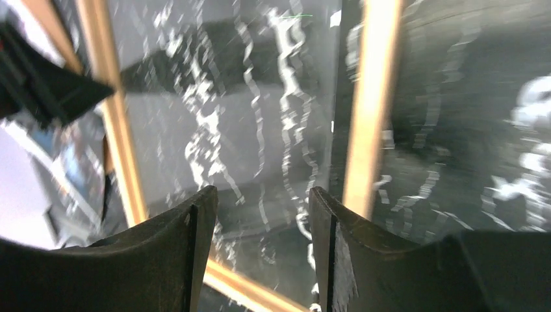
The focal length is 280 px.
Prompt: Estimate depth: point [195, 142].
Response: 304 millimeters

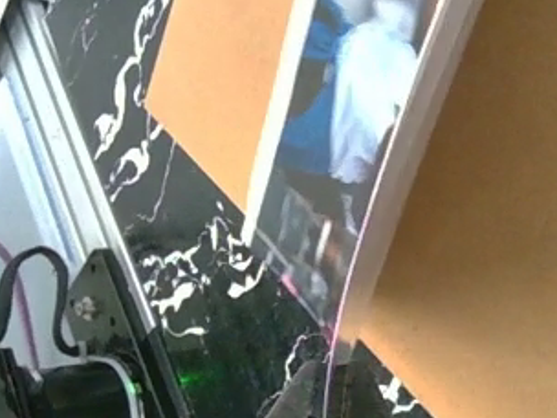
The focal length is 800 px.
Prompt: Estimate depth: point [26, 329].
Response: 599 millimeters

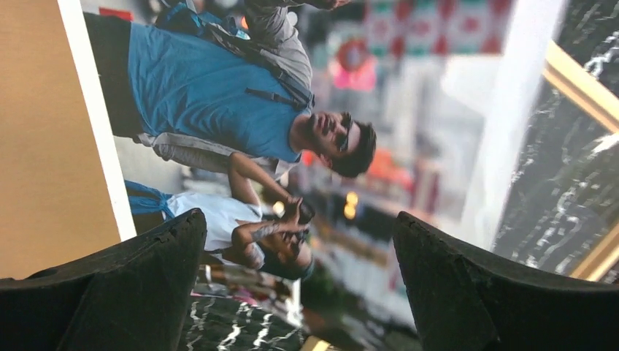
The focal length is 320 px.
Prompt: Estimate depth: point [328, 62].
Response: 188 millimeters

